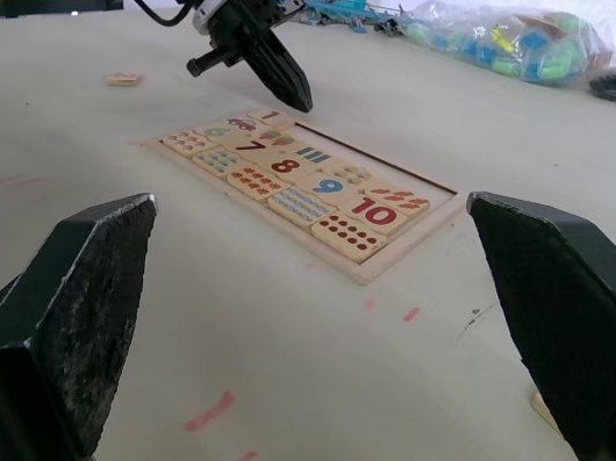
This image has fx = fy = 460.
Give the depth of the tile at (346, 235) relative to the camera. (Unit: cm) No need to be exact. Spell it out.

twenty-five centimetres

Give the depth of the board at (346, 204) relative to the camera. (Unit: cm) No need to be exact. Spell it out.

twenty-eight centimetres

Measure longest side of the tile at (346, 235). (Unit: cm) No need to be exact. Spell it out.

four centimetres

